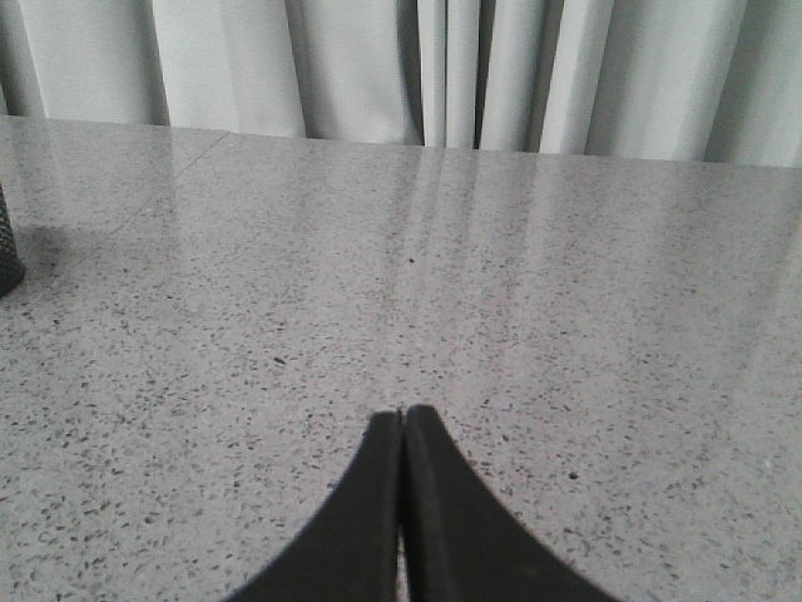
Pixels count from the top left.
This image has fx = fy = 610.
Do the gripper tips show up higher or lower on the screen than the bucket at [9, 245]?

lower

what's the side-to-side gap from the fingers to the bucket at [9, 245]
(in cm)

left by 19.3 centimeters

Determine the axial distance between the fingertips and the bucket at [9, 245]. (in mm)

around 196 millimeters

